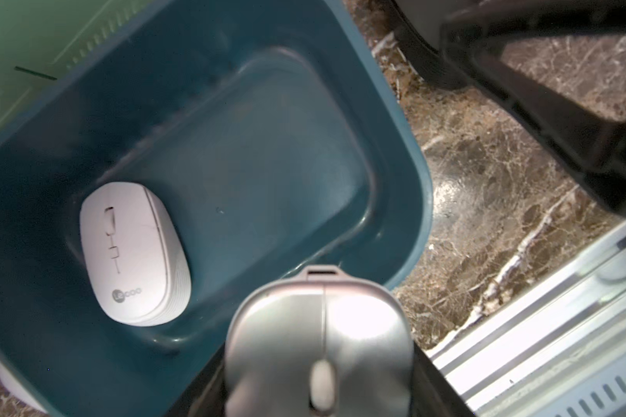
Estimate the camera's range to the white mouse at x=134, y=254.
Looks like 17.3 centimetres.
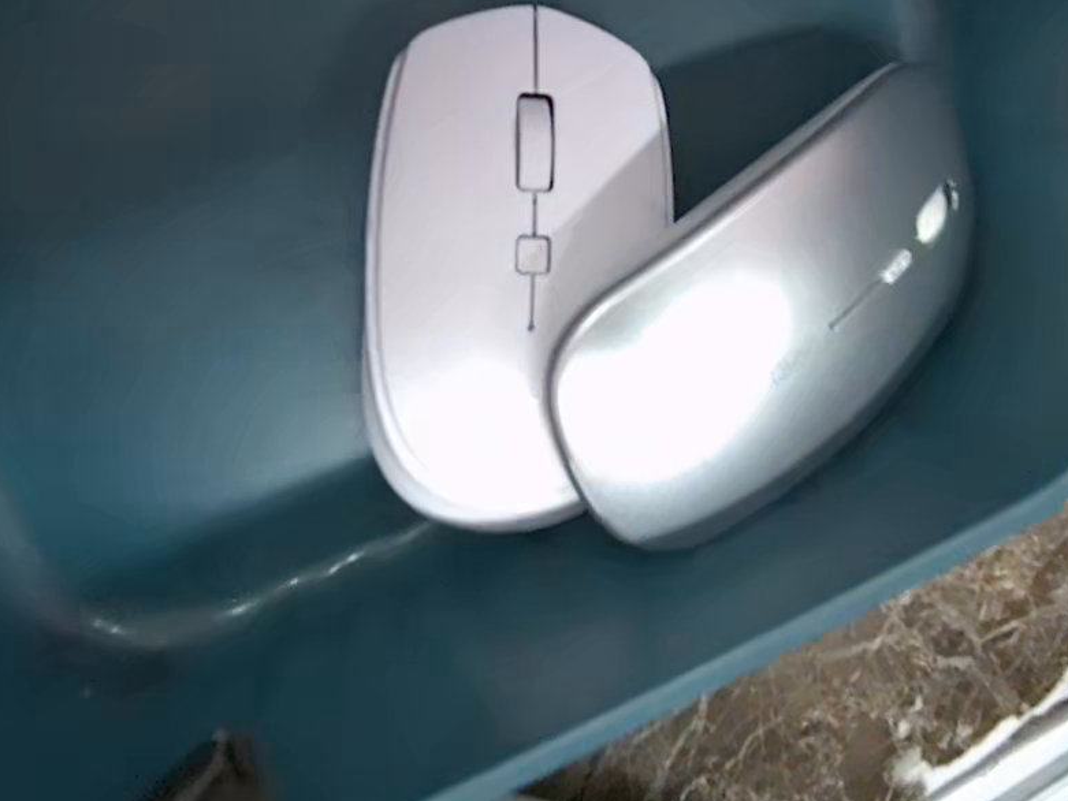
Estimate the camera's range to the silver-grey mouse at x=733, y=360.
Looks like 16.7 centimetres.
